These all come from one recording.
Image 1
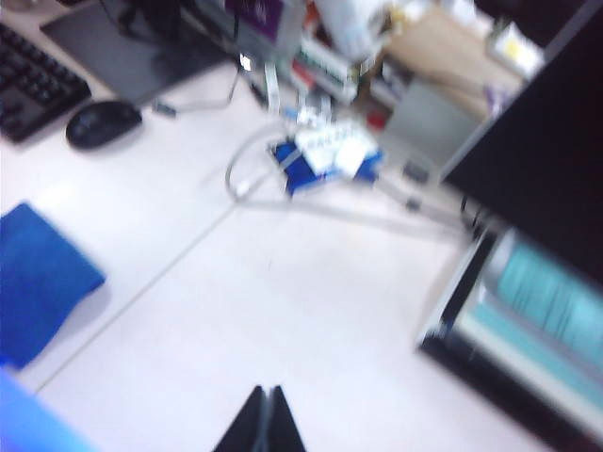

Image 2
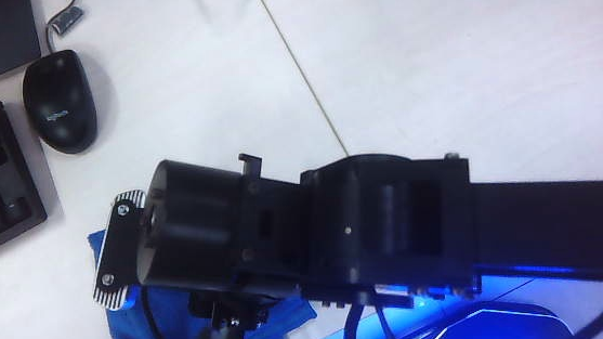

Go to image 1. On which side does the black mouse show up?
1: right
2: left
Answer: 2
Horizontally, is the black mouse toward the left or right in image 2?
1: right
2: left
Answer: 2
